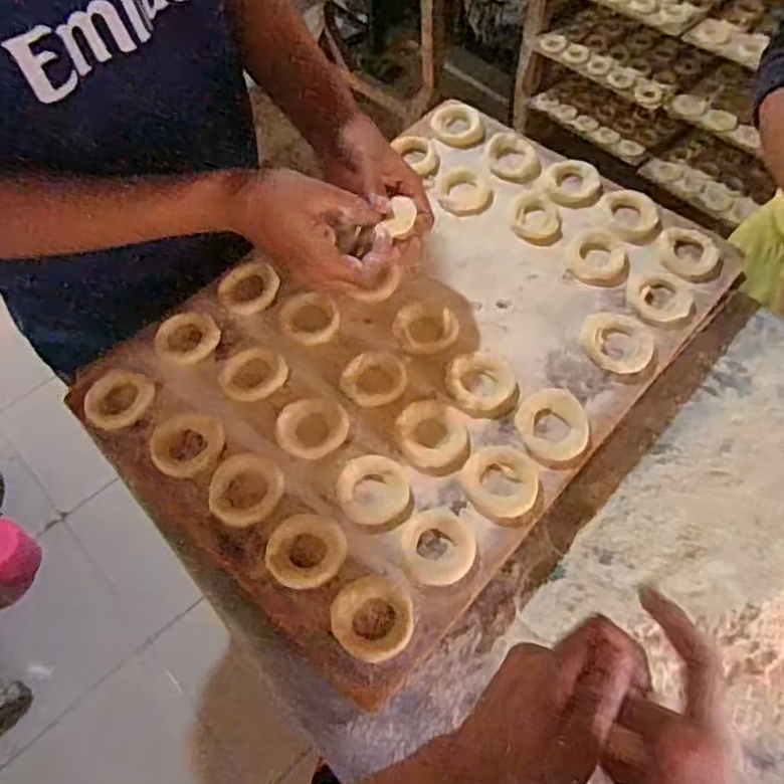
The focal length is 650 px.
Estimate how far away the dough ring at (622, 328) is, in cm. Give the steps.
Endpoints: (580, 344), (654, 344)
Physical size ≈ 7.3 cm
Size in the image = 654 - 580 = 74 px
Distance from the camera = focal length · physical size / size in the image = 650 · 7.3 / 74 = 64.1 cm
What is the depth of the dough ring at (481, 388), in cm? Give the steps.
Endpoints: (445, 385), (517, 385)
Physical size ≈ 6.9 cm
Size in the image = 517 - 445 = 72 px
Distance from the camera = focal length · physical size / size in the image = 650 · 6.9 / 72 = 62.3 cm
